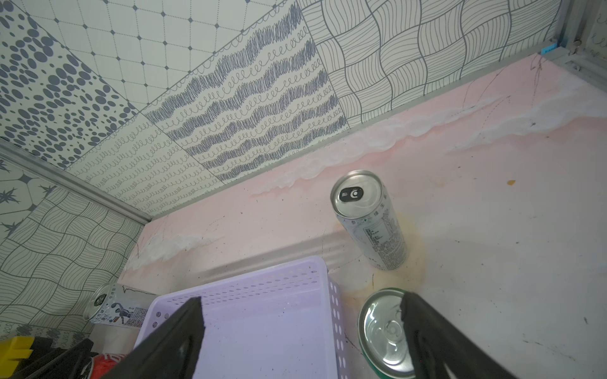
The scene depth at the spot at (65, 102) is 0.482 m.
The range offset of the spot at (180, 21) beyond the spot at (301, 352) is 0.079 m.
The spot at (106, 274) appears at a camera distance of 0.675 m.
From where the picture was taken, the spot at (67, 79) is about 0.445 m away.
The spot at (463, 356) appears at a camera distance of 0.061 m.
